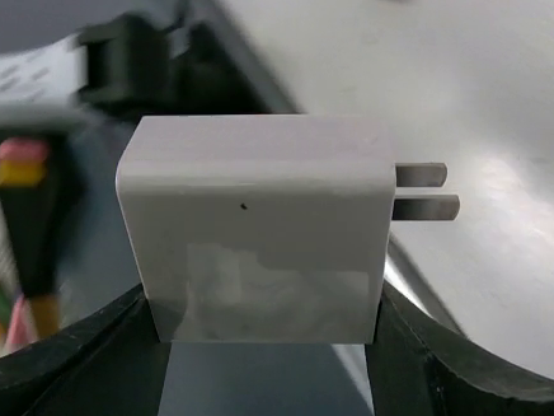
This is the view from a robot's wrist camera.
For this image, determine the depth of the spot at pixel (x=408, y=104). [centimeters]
I'd say 36.3 cm.

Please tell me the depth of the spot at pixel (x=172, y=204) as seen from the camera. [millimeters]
Maybe 99 mm.

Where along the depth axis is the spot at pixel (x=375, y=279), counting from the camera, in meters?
Maybe 0.109 m.

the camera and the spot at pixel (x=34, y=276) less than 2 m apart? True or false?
true

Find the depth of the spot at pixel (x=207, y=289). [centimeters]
It's 11.3 cm away.

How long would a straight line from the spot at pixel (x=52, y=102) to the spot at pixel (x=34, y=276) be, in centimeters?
roughly 54.5 cm

